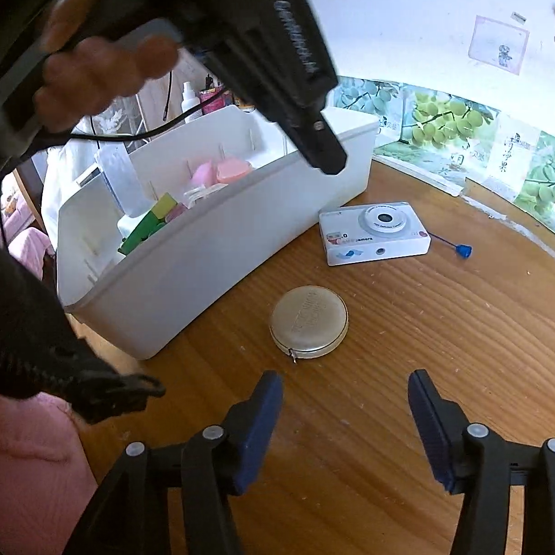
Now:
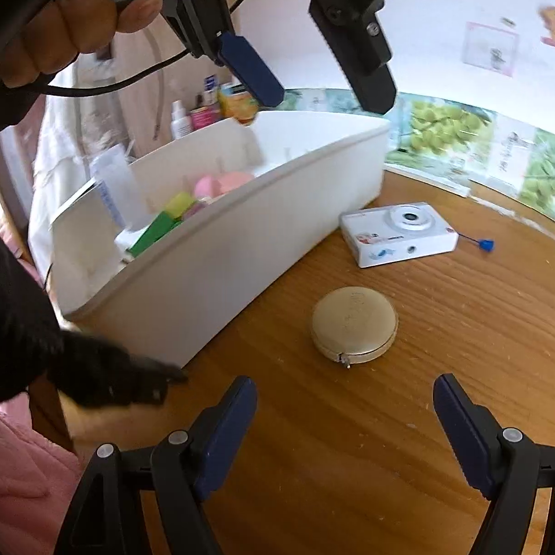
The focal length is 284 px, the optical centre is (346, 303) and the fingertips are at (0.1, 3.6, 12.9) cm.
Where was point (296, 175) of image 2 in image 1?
[280, 173]
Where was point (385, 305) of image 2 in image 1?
[338, 306]
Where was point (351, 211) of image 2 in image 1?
[329, 209]
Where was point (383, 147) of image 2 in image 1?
[372, 144]
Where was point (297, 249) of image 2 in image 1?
[274, 243]
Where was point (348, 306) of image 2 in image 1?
[301, 304]
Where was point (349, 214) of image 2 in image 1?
[326, 212]
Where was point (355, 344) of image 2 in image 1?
[303, 341]
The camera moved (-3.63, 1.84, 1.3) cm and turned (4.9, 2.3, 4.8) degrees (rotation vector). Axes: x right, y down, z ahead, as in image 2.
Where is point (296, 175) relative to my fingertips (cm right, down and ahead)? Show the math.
Match in image 1: (280, 173)
Lens distortion: too large to triangulate
Estimated depth ≈ 16.8 cm
Right of the camera ≈ -3.2 cm
Down from the camera ≈ -8.3 cm
Offset = (right, down, depth) − fingertips = (-3.2, -8.3, 16.8) − (0.1, 3.6, 12.9) = (-3.3, -11.9, 3.9) cm
Would closing now pinch that exact spot? no
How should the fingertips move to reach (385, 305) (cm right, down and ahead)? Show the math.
Match in image 1: (338, 306)
Lens distortion: small
With the camera's turn undone = (338, 306) rotated by (-4.9, -2.3, -4.8) degrees = (328, 332)
Disparity in x = 328 − 385 = -57 px
Pixels from centre = 328 − 346 = -18 px
Depth = (focal length × move right − pixels from centre × move ahead) / disparity = (284 × (-3.63) − (-18) × 1.3) / (-57) = (-1030.92 − (-23.4)) / (-57) = -1007.52 / (-57) = 17.7 cm
Right of the camera = (x − centre x) × depth / focal length = (385 − 346) × 17.7 / 284 = 2.4 cm
Down from the camera = (y − centre y) × depth / focal length = (305 − 303) × 17.7 / 284 = 0.1 cm
Offset = (right, down, depth) − fingertips = (2.4, 0.1, 17.7) − (0.1, 3.6, 12.9) = (2.3, -3.5, 4.8) cm
Would closing now pinch that exact spot? no
